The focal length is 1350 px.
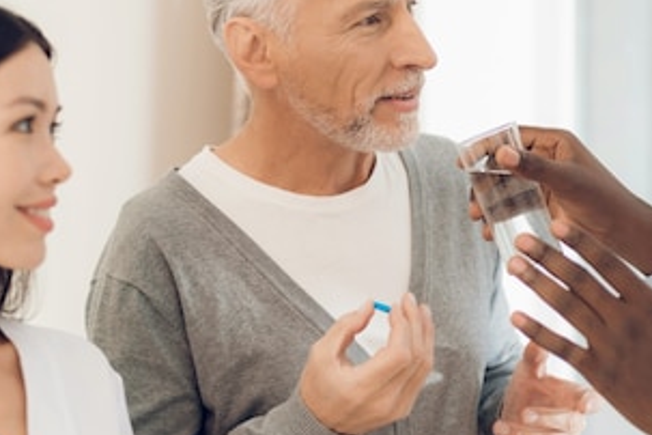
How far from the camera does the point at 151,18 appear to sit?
9.77 feet

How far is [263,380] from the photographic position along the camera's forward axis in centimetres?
165

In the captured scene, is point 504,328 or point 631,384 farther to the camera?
point 504,328

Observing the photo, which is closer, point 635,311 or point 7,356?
point 635,311

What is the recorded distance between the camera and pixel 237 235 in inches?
67.0

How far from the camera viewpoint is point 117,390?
152 centimetres

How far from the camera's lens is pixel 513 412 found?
168cm

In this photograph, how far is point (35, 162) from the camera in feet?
4.69

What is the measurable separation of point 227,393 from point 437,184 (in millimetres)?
427

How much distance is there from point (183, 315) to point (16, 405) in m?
0.28

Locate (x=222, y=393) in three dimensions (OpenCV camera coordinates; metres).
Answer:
(-0.13, 0.21, 1.66)

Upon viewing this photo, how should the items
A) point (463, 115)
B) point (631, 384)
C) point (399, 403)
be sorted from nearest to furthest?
1. point (631, 384)
2. point (399, 403)
3. point (463, 115)

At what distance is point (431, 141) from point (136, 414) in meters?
0.60

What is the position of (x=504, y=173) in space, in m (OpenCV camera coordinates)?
(0.22, -0.05, 1.65)

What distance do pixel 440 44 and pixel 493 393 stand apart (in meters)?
1.27

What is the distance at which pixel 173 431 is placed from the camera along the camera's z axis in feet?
5.42

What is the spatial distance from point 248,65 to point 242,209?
21 cm

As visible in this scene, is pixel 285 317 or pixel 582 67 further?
pixel 582 67

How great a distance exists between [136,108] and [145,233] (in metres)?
1.30

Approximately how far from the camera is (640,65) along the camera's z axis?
2.94 metres

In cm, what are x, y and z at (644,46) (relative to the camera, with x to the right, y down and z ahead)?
(70, -38, 294)

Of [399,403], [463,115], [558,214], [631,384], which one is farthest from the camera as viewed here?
[463,115]

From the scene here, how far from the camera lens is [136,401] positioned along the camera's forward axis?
1637mm
